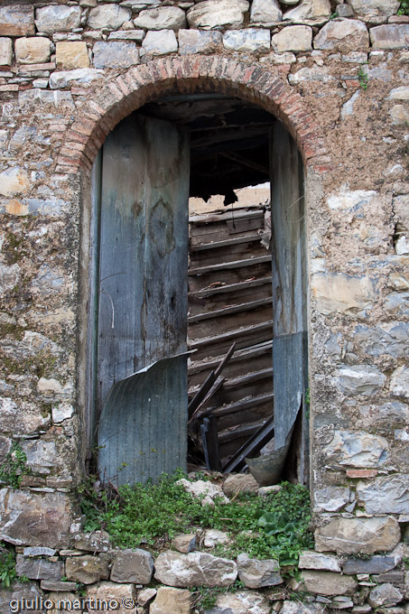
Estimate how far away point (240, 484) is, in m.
4.535
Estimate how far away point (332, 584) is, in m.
3.684
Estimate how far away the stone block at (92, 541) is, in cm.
385.3
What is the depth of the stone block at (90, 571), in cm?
381.8
